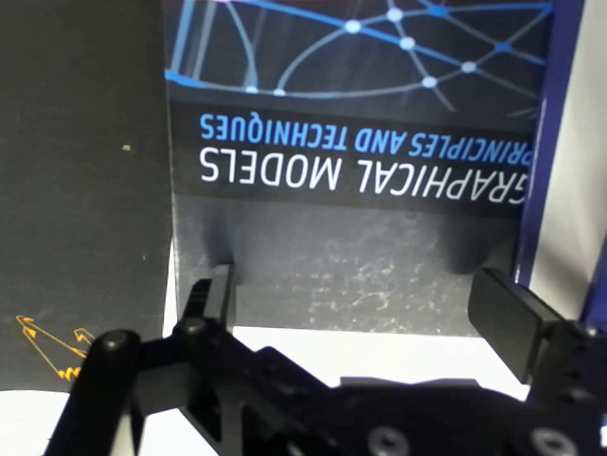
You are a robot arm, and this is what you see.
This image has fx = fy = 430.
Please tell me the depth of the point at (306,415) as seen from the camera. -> around 79 millimetres
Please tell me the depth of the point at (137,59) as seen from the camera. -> around 149 millimetres
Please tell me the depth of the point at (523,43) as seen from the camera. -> around 111 millimetres
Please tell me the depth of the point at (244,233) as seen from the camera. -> around 142 millimetres
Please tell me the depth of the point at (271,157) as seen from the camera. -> around 124 millimetres
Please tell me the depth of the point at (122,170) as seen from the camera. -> around 176 millimetres
